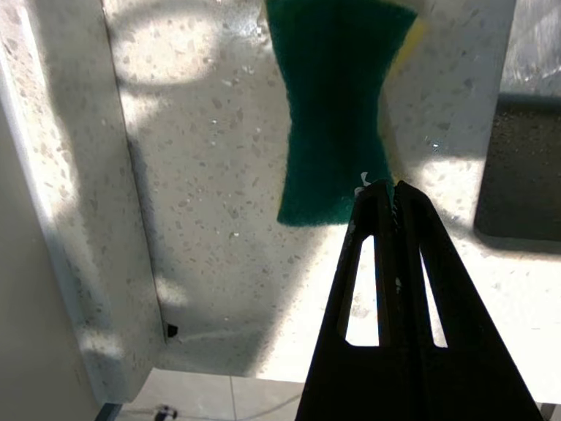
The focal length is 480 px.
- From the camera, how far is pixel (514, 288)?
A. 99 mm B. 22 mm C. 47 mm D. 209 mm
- D
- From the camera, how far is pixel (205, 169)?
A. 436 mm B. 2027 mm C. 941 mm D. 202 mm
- D
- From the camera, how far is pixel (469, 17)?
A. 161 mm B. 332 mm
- A
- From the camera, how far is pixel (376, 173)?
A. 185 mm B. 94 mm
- A
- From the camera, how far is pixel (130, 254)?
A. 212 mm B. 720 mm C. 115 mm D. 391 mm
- A
